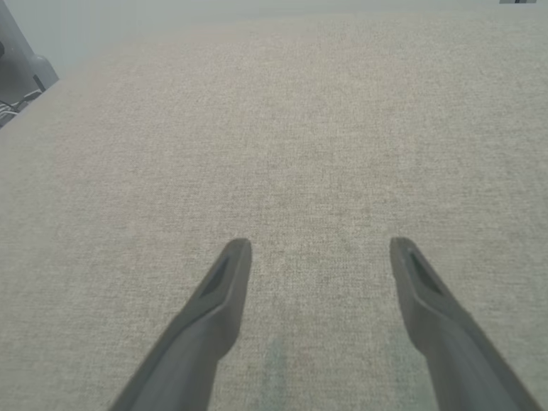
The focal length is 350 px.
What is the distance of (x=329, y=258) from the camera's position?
147mm

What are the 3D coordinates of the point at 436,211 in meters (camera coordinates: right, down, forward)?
(0.075, 0.003, 0.151)

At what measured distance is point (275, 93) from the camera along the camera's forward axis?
0.809 feet

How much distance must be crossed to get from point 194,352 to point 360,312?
7.8 cm

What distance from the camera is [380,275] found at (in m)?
0.137

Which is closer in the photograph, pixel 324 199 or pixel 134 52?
pixel 324 199

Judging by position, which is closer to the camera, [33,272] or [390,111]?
[33,272]

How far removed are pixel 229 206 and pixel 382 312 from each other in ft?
0.301

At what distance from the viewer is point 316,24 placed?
1.119ft

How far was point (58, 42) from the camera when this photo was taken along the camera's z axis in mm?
768

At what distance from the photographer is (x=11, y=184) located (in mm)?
239

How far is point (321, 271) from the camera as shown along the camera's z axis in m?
0.144

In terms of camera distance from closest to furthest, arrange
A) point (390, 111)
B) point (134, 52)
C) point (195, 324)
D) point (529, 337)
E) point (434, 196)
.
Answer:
1. point (195, 324)
2. point (529, 337)
3. point (434, 196)
4. point (390, 111)
5. point (134, 52)

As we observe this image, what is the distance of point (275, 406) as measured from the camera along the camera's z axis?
116 millimetres

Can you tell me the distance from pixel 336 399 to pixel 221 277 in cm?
6.5

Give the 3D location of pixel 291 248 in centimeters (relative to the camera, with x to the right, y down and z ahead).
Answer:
(0.8, 1.9, 15.6)

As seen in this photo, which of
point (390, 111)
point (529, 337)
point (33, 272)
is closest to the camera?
point (529, 337)

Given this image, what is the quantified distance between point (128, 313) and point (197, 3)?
0.661 metres

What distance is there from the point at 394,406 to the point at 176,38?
380 millimetres

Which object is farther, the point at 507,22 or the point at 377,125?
the point at 507,22

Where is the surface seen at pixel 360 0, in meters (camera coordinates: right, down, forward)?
(0.152, -0.362, 0.606)

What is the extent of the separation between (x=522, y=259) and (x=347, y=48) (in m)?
0.220

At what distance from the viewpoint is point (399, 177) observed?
16.9 cm
